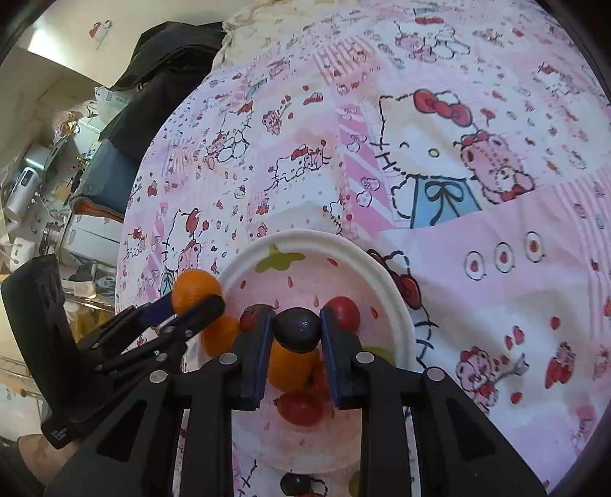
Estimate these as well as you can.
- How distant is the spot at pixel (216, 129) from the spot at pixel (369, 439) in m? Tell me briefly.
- ~0.442 m
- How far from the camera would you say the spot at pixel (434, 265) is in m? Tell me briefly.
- The spot at pixel (434, 265) sits about 0.124 m away.
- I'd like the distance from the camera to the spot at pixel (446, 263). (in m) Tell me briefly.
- The spot at pixel (446, 263) sits about 0.122 m away.
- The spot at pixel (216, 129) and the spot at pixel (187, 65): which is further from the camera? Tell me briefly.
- I'd go with the spot at pixel (187, 65).
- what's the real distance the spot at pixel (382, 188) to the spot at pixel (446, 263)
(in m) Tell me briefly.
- Looks like 0.070 m.
